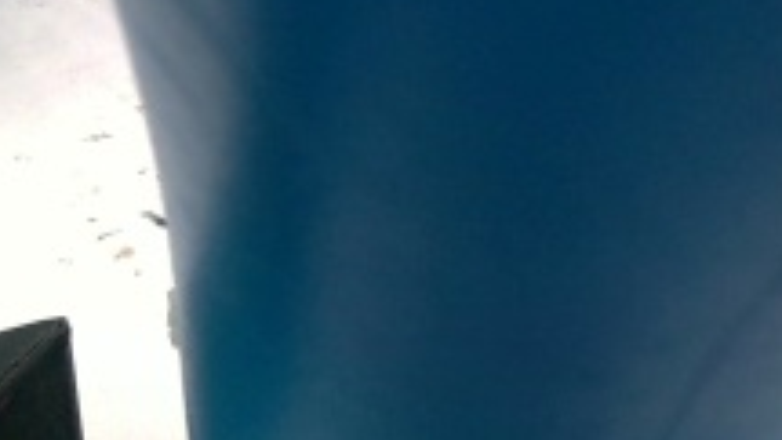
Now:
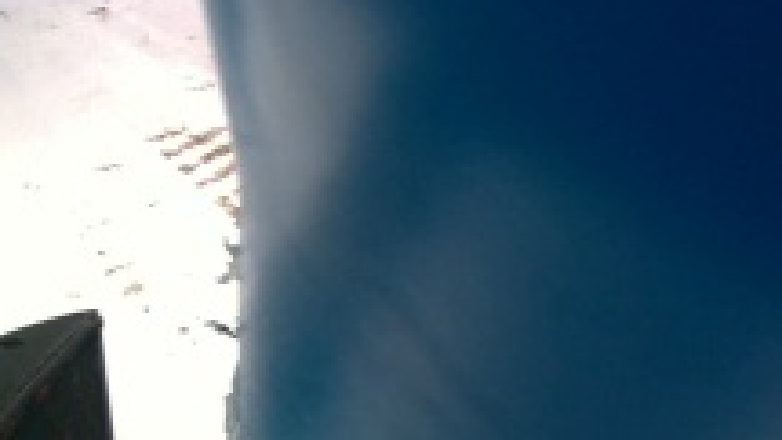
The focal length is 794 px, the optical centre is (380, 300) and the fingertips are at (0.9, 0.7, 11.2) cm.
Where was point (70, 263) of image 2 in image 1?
[61, 231]
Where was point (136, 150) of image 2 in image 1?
[126, 120]
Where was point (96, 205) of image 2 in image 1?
[86, 174]
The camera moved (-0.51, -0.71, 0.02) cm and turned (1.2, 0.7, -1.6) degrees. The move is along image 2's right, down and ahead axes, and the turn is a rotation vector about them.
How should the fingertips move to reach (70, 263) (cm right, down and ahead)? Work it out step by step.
In image 1: (61, 231)
Lens distortion: small
With the camera's turn undone = (61, 231) rotated by (-1.2, -0.7, 1.6) degrees = (52, 238)
Shift in y = 238 − 263 = -25 px
Pixels from centre = 238 − 300 = -62 px
Depth = (focal length × move down − pixels from centre × move ahead) / shift = (794 × (-0.71) − (-62) × 0.02) / (-25) = (-563.74 − (-1.24)) / (-25) = -562.5 / (-25) = 22.5 cm
Right of the camera = (x − centre x) × depth / focal length = (70 − 380) × 22.5 / 794 = -8.8 cm
Down from the camera = (y − centre y) × depth / focal length = (263 − 300) × 22.5 / 794 = -1.0 cm
From the fingertips = (right, down, depth) − fingertips = (-8.8, -1.0, 22.5) − (0.9, 0.7, 11.2) = (-9.7, -1.7, 11.3) cm
Between the fingers? no
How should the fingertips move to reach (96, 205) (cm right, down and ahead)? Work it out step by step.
In image 1: (86, 174)
Lens distortion: small
With the camera's turn undone = (86, 174) rotated by (-1.2, -0.7, 1.6) degrees = (79, 182)
Shift in y = 182 − 205 = -23 px
Pixels from centre = 182 − 300 = -118 px
Depth = (focal length × move down − pixels from centre × move ahead) / shift = (794 × (-0.71) − (-118) × 0.02) / (-23) = (-563.74 − (-2.36)) / (-23) = -561.38 / (-23) = 24.4 cm
Right of the camera = (x − centre x) × depth / focal length = (96 − 380) × 24.4 / 794 = -8.7 cm
Down from the camera = (y − centre y) × depth / focal length = (205 − 300) × 24.4 / 794 = -2.9 cm
From the fingertips = (right, down, depth) − fingertips = (-8.7, -2.9, 24.4) − (0.9, 0.7, 11.2) = (-9.6, -3.6, 13.2) cm
Between the fingers? no
